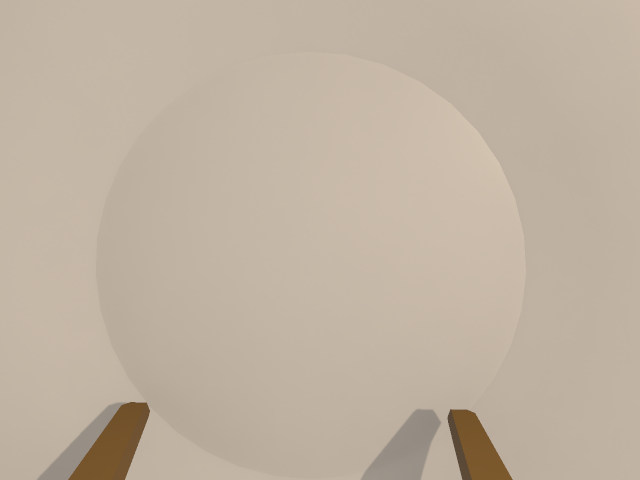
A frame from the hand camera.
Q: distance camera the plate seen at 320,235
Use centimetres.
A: about 12.0 cm
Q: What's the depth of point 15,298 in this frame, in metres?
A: about 0.116 m
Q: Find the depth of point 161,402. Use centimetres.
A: about 12.5 cm
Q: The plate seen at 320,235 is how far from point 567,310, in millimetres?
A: about 76 mm
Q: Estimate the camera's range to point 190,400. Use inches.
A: about 4.9 in
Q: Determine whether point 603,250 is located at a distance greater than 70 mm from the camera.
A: yes
